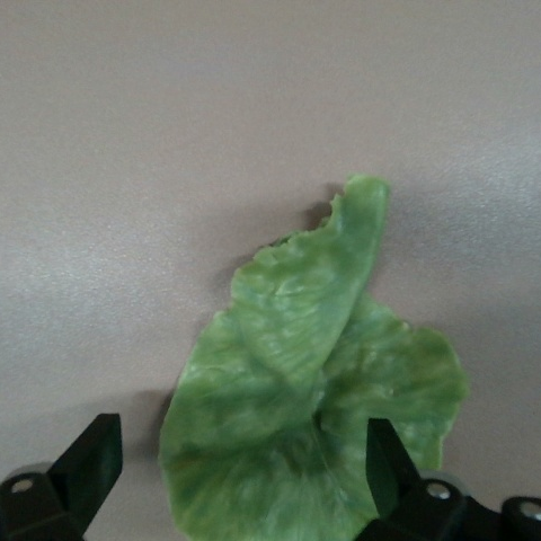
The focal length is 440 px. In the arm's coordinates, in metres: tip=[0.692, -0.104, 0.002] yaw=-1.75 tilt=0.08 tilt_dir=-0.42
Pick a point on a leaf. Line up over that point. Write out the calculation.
Leaf: pixel (303, 382)
Going straight down, the gripper lands at: (244, 440)
Gap right in the picture ≈ 0.022 m
Gap up in the picture ≈ 0.022 m
Picture right, in the arm's axes = (cos(yaw), sin(yaw)) = (cos(-1.75), sin(-1.75)) = (-0.178, -0.984)
Picture up, in the arm's axes = (-sin(yaw), cos(yaw)) = (0.984, -0.178)
Move = gap right · picture right + gap up · picture up = 0.022 · (-0.178, -0.984) + 0.022 · (0.984, -0.178) = (0.018, -0.026) m
New position = tip + move = (0.692, -0.104) + (0.018, -0.026) = (0.710, -0.130) m
Length of the move = √(0.018² + (-0.026)²) = 0.032 m
Lined up before the move (within 0.02 m)? 0.032 ≥ 0.02, so no
